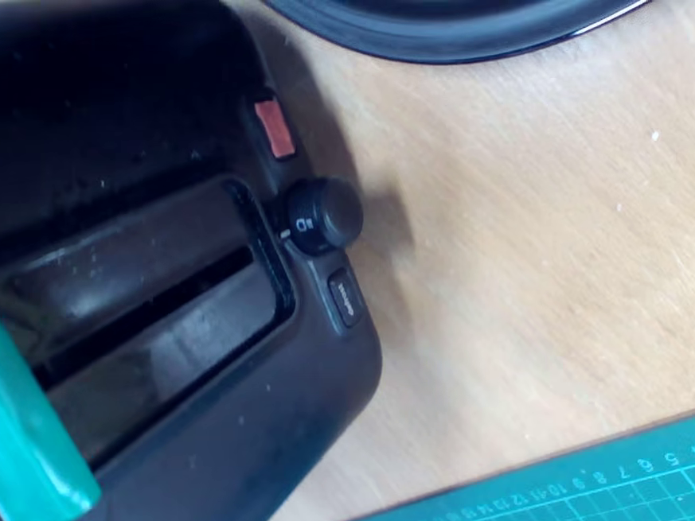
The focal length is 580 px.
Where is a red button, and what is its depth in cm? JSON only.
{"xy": [267, 108], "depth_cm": 27.6}
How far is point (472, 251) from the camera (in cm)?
30.4
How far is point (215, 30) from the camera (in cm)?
25.6
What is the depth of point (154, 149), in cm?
21.9
